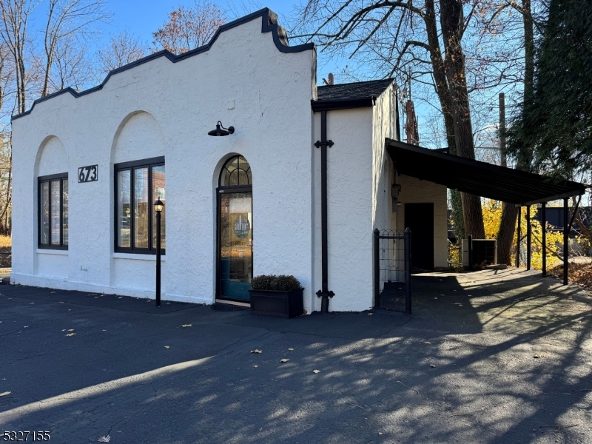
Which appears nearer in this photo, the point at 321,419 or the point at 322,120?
the point at 321,419

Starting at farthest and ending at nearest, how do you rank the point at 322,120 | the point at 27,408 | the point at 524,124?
1. the point at 524,124
2. the point at 322,120
3. the point at 27,408

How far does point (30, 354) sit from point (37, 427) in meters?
2.56

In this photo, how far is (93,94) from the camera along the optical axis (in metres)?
10.8

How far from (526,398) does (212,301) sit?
19.6 ft

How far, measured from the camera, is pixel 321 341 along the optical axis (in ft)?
18.8

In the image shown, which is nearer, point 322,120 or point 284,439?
point 284,439

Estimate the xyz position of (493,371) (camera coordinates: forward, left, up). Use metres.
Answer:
(4.55, -2.12, -1.60)

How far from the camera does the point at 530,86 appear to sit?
29.4 feet

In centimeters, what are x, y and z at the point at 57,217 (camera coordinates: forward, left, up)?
(1230, 691, 12)

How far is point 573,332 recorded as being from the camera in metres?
6.03

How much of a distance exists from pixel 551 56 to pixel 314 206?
502 centimetres

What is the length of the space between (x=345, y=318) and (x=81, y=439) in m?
4.31

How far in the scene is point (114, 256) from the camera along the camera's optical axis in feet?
33.9

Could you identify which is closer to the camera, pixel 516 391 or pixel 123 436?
pixel 123 436

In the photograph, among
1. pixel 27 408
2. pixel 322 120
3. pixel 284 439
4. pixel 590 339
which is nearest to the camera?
pixel 284 439

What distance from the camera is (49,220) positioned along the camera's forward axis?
1258 centimetres

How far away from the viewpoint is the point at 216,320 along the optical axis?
7.20 metres

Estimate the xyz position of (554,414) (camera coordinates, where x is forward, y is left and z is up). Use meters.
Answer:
(3.56, -2.17, -1.62)

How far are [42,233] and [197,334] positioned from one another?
899 centimetres

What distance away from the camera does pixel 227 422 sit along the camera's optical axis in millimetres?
3537

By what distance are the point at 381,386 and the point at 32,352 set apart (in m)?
4.70

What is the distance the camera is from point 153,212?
32.2 feet
